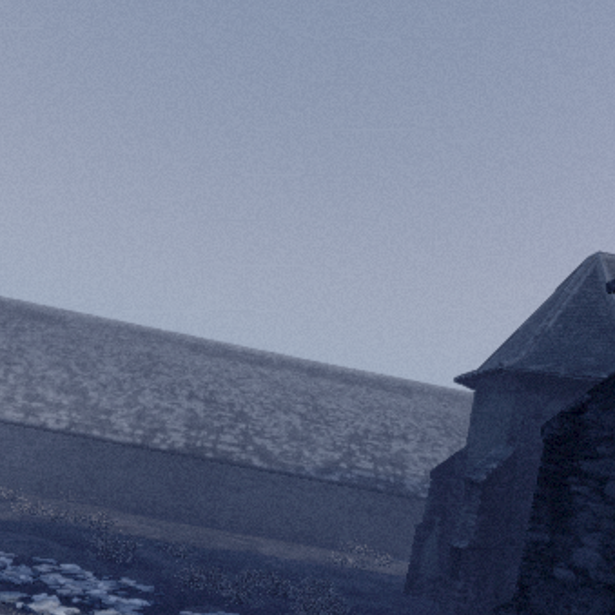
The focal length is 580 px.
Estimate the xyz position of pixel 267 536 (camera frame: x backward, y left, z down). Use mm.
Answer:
(-24150, 1773, 10100)

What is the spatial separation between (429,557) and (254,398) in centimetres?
1376

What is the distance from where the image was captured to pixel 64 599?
11186mm

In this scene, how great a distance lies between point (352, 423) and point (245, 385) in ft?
19.5

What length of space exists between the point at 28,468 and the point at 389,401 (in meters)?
18.4

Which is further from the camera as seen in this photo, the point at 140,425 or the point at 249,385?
the point at 249,385

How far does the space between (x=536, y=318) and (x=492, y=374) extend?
2366 mm

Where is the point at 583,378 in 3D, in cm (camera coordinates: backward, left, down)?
(-1497, -707, 193)

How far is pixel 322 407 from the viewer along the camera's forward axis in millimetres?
30061

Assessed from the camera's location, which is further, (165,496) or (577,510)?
(165,496)

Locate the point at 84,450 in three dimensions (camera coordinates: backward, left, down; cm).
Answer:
(-2457, 982, 640)

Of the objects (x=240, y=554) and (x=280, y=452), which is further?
(x=280, y=452)

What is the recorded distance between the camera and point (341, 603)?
13.9 m

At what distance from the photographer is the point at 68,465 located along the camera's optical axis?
959 inches

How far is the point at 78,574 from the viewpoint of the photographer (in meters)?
13.0

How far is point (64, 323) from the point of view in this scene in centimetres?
3126

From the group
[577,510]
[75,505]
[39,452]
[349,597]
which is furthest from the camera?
[39,452]

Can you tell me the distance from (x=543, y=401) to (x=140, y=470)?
17.0 metres

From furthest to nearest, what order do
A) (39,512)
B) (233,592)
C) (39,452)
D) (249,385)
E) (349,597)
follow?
(249,385) > (39,452) > (39,512) > (349,597) > (233,592)

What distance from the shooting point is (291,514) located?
25021mm

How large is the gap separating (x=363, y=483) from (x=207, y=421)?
787 centimetres

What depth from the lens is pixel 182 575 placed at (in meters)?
14.2

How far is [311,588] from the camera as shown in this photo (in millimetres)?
14851
